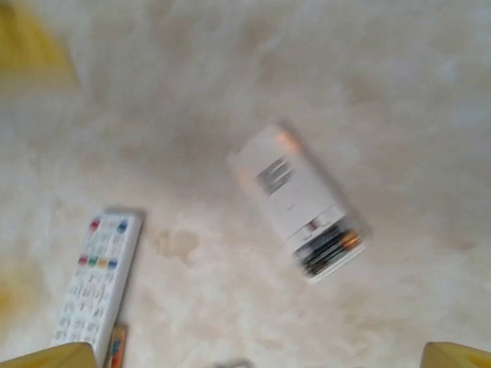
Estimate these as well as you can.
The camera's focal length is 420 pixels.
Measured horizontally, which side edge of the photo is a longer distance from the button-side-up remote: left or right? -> right
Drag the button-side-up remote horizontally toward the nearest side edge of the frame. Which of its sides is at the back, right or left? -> right
